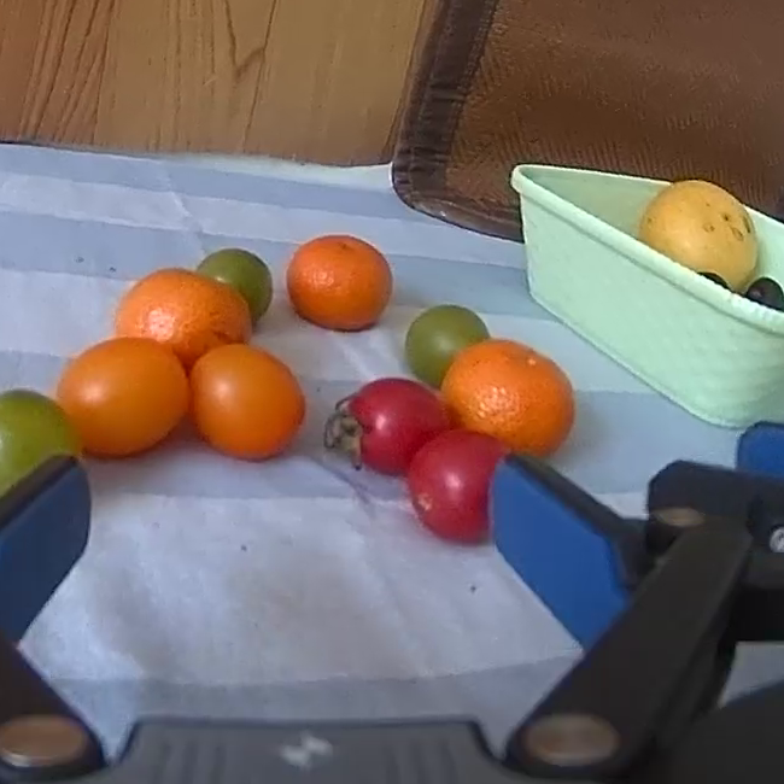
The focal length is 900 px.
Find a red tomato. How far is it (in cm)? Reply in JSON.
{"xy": [452, 469], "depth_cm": 21.8}
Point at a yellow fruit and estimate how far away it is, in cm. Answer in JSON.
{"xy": [701, 224], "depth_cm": 40.7}
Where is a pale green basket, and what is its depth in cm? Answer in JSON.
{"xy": [735, 361], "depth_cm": 29.7}
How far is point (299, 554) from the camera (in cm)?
20.9
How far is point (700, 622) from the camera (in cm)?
7.4
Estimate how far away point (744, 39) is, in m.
0.58
